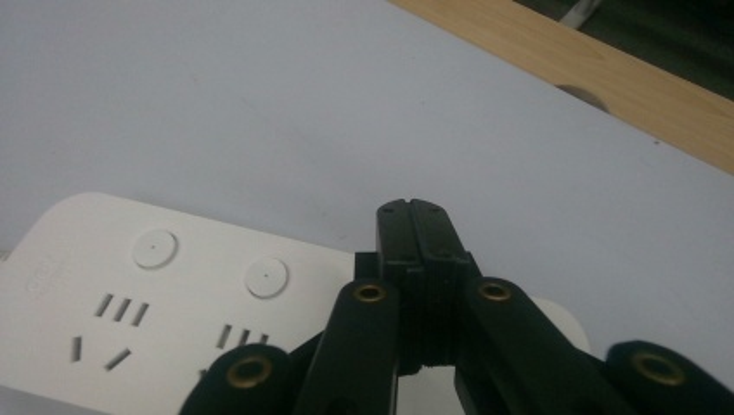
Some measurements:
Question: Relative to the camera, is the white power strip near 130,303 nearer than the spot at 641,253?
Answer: yes

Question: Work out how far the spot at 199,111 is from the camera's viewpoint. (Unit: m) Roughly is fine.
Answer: 0.20 metres

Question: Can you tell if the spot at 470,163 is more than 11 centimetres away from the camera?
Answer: yes

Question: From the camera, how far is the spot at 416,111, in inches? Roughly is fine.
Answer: 8 inches

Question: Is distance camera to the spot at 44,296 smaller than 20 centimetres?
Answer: yes

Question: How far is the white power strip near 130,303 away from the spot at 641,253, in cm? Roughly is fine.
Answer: 22 centimetres

